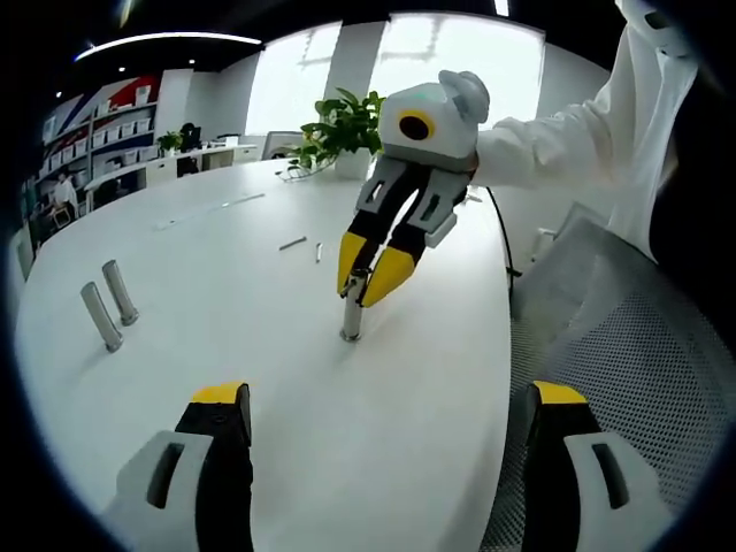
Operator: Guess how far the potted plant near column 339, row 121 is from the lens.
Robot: 72.4 cm
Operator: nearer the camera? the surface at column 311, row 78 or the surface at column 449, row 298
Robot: the surface at column 449, row 298
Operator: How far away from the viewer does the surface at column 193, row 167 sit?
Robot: 256.2 cm
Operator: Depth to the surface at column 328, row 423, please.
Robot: 13.8 cm
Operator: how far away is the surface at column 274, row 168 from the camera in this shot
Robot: 88.1 cm
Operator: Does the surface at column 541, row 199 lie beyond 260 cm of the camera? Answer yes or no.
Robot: no
